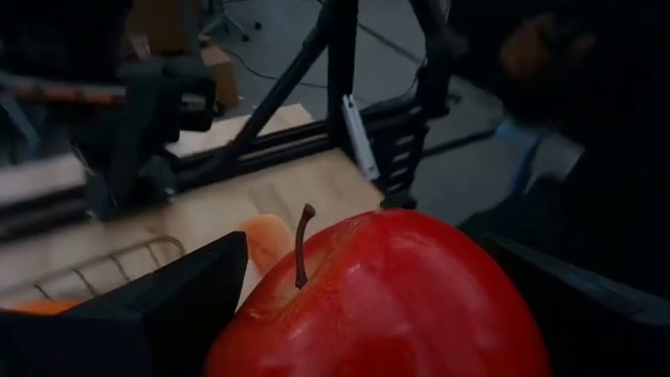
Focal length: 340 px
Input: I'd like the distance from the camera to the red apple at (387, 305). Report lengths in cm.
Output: About 6.4 centimetres.
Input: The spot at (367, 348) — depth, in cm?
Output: 6.0 centimetres.
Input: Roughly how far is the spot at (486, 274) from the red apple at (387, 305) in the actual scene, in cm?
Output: My estimate is 2.5 centimetres.
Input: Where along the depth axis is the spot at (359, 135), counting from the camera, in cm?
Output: Depth: 60.5 centimetres.
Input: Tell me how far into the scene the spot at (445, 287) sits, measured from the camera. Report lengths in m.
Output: The spot at (445, 287) sits about 0.067 metres away.
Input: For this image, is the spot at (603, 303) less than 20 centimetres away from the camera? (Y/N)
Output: Y
